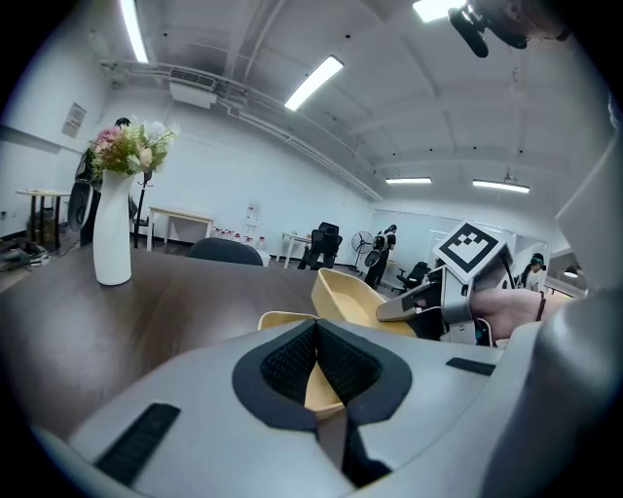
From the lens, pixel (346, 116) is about 252.7 centimeters away.
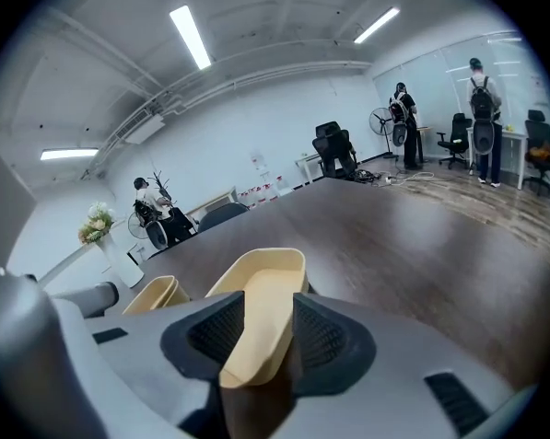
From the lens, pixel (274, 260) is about 20.6 centimeters away.
